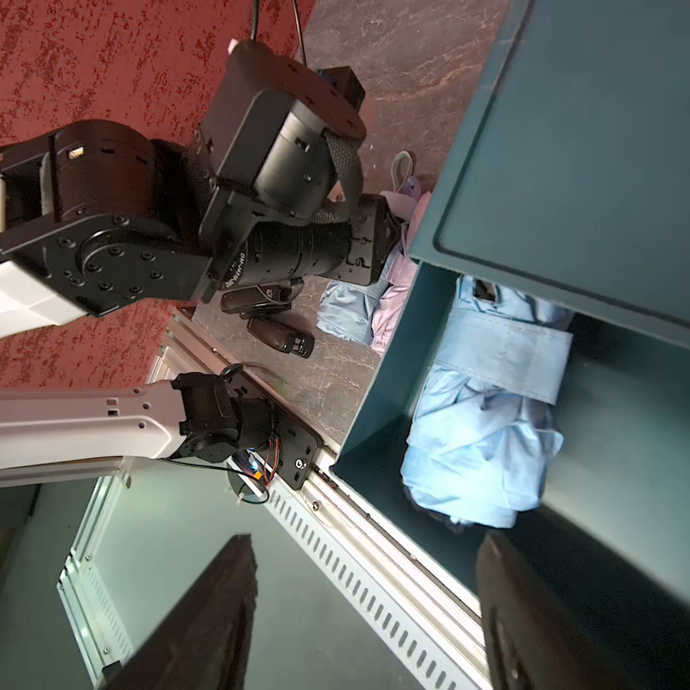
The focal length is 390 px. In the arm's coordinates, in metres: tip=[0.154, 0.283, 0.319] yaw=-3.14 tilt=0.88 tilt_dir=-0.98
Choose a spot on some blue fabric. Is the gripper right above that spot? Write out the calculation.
Blue fabric: pixel (483, 434)
Spot straight below the gripper: (489, 501)
Error right in the image ≈ 0.001 m
Error up in the image ≈ 0.028 m
Image right, in the arm's axes = (cos(yaw), sin(yaw)) = (cos(-3.14), sin(-3.14)) = (-1.000, -0.002)
Image up, in the arm's axes = (-sin(yaw), cos(yaw)) = (0.002, -1.000)
Move = error right × image right + error up × image up = 0.001 × (-1.000, -0.002) + 0.028 × (0.002, -1.000) = (-0.001, -0.028) m
Target = tip + move = (0.154, 0.283) + (-0.001, -0.028) = (0.153, 0.255) m
Length of the move = √((-0.001)² + (-0.028)²) = 0.028 m
Lined up (within 0.02 m)? 0.028 ≥ 0.02, so no
